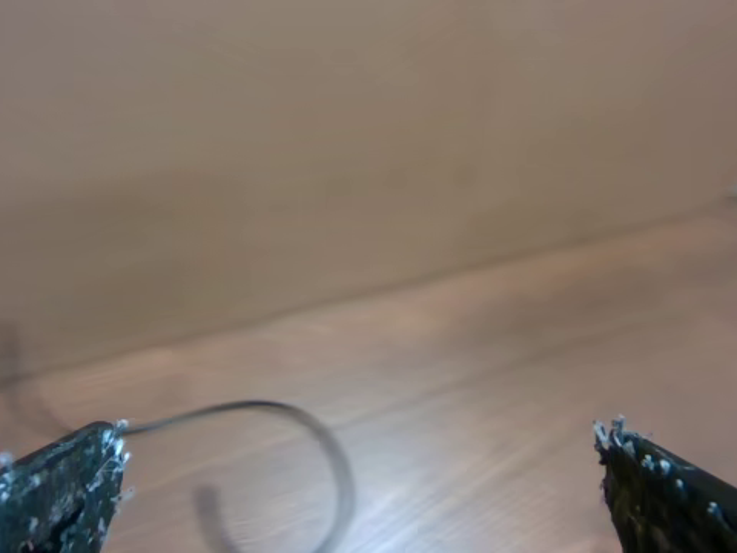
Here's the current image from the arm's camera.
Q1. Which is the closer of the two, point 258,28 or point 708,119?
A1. point 258,28

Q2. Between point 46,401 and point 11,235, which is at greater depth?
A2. point 46,401

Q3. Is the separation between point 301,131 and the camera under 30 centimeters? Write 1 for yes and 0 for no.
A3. 0

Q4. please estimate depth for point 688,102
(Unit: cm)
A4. 66.9

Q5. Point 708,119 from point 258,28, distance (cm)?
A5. 68.0

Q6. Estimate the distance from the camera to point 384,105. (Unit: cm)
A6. 47.6

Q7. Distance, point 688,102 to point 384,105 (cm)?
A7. 46.7

